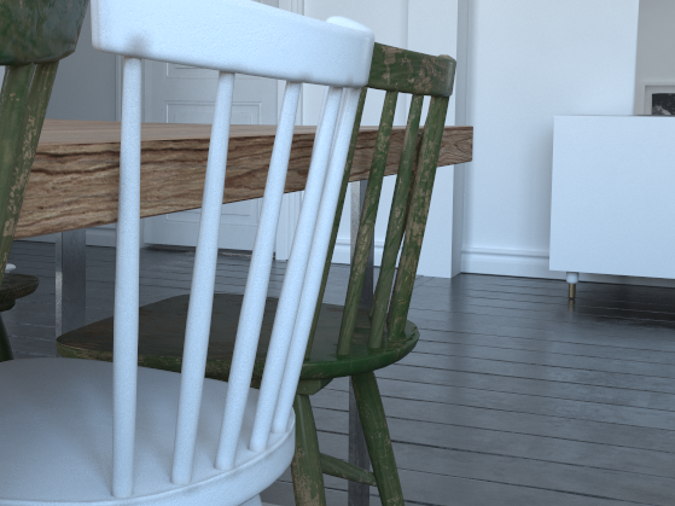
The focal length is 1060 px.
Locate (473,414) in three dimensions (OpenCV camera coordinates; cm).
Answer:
(33, 40, 265)

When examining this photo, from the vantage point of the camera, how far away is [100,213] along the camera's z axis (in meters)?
0.78

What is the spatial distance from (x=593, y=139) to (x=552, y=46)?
0.73m

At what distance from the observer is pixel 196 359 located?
0.83m

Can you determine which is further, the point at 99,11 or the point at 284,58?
the point at 284,58

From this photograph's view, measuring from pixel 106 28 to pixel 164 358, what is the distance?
0.65 meters

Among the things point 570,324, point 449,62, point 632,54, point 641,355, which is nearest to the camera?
point 449,62

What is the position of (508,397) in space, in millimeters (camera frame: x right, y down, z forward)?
(446, 376, 2811)

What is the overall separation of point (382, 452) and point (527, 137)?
3.38m

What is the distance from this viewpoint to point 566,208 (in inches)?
165

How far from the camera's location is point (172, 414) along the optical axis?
1.05 metres

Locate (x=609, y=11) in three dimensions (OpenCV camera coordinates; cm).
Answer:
(117, -104, 457)

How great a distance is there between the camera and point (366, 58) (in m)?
0.92

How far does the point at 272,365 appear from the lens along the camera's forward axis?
36.7 inches

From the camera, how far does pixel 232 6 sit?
0.75m

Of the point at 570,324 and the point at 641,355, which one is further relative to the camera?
the point at 570,324

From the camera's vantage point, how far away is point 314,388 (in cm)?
131

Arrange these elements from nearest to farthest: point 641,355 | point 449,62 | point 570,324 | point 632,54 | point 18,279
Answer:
point 449,62
point 18,279
point 641,355
point 570,324
point 632,54

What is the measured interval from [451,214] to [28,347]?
211 centimetres

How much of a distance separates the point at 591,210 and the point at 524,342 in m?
0.90

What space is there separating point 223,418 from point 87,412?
0.23 metres

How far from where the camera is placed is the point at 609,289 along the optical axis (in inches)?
179
